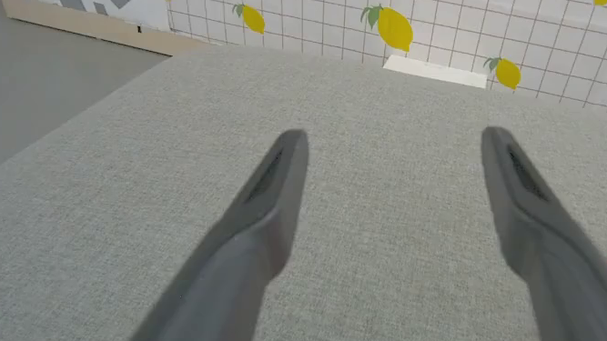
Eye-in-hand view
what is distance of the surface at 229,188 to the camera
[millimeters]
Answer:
It's 309 mm away.
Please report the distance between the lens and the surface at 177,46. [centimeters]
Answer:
Looks like 115.5 cm.
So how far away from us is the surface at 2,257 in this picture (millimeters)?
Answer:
Its depth is about 279 mm.
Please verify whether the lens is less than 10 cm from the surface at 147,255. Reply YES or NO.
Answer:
NO
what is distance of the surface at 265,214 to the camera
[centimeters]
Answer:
Depth: 9.2 cm.
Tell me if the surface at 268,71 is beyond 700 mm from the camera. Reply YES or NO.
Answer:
NO
